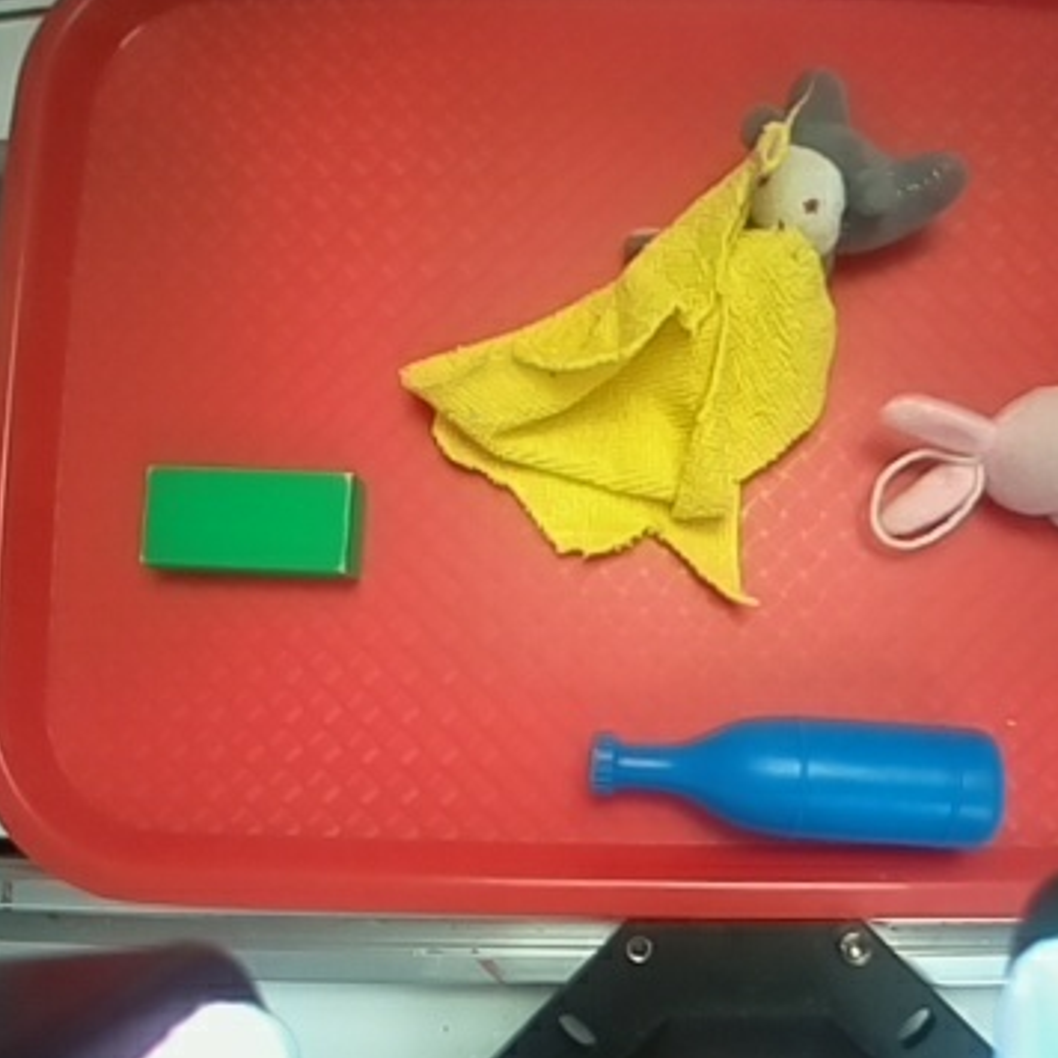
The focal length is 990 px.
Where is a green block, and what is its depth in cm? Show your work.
Position in the image: (251, 518)
Opposite edges: (147, 519), (361, 526)
Size in pixels = √((361 - 147)² + (526 - 519)²) = 214 px
Physical size ≈ 6.1 cm
Depth = focal length × physical size / size in pixels = 990 × 6.1 / 214 = 28.2 cm
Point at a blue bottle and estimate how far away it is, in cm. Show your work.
Position in the image: (800, 783)
Opposite edges: (589, 765), (1004, 793)
Size in pixels = √((1004 - 589)² + (793 - 765)²) = 416 px
Physical size ≈ 11.0 cm
Depth = focal length × physical size / size in pixels = 990 × 11.0 / 416 = 26.2 cm
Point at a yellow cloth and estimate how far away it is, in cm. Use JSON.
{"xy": [646, 402], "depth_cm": 26.8}
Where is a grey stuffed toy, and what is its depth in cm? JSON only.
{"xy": [863, 188], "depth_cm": 25.8}
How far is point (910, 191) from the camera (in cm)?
26.3
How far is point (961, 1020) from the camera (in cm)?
26.3
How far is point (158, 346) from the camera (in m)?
0.286
